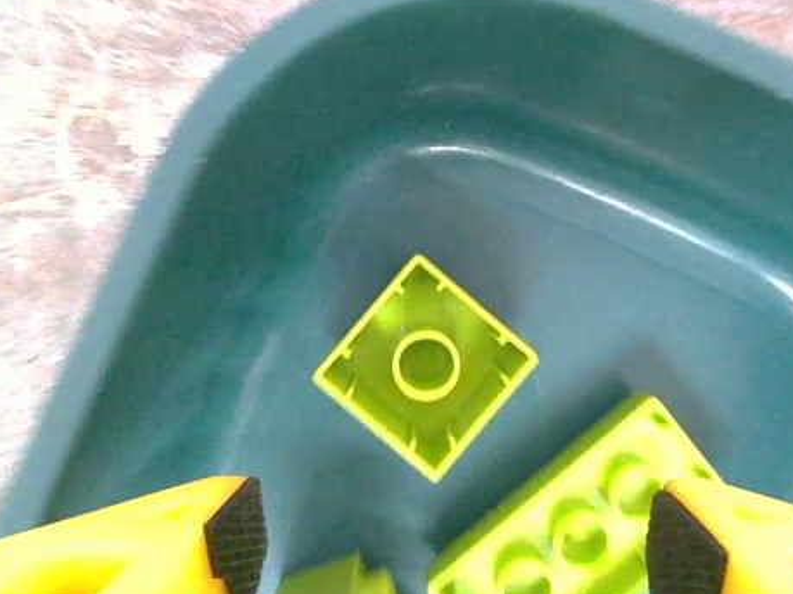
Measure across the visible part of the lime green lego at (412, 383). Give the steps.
Actual size ≈ 3.2 cm
Opposite edges: (372, 431), (478, 306)
Size in the image = √((478 − 372)² + (431 − 306)²) = 164 px
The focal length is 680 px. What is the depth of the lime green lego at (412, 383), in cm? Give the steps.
Distance = focal length × actual size / size in the image = 680 × 3.2 / 164 = 13.3 cm
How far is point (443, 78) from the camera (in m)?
0.12
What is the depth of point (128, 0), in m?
0.15
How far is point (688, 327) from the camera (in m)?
0.16
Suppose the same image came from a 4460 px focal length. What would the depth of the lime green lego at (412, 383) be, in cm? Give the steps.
Distance = focal length × actual size / size in the image = 4460 × 3.2 / 164 = 87.0 cm
